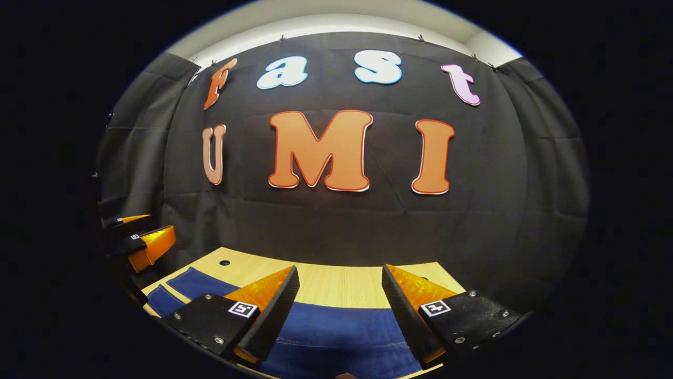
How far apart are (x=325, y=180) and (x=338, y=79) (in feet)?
1.460

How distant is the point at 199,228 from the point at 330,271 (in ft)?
2.259

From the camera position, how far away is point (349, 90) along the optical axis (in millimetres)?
507

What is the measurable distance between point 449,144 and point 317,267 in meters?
0.792

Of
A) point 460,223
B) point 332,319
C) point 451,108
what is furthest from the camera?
point 460,223

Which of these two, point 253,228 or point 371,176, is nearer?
point 371,176

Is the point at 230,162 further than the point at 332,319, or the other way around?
the point at 230,162

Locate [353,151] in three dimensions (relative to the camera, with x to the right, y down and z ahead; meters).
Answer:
(0.053, -0.163, 0.553)

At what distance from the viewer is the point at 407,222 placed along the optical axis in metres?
0.614

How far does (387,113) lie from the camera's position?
0.521 meters

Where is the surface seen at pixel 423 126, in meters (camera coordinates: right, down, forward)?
(0.320, -0.288, 0.522)

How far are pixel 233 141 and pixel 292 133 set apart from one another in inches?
10.20

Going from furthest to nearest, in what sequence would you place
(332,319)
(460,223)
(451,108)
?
(460,223) > (451,108) > (332,319)

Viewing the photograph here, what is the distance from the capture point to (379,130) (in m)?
0.536

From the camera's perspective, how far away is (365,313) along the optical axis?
37.4 cm

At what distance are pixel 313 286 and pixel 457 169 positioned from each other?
74.8 cm

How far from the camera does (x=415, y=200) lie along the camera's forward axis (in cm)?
58.9

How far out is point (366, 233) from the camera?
633mm

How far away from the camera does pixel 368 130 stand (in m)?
0.537

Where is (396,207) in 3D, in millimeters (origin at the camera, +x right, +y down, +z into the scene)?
(218, 52, 599)

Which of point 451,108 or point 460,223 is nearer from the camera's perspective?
point 451,108

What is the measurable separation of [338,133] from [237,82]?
0.545 metres

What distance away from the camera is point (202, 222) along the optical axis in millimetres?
645
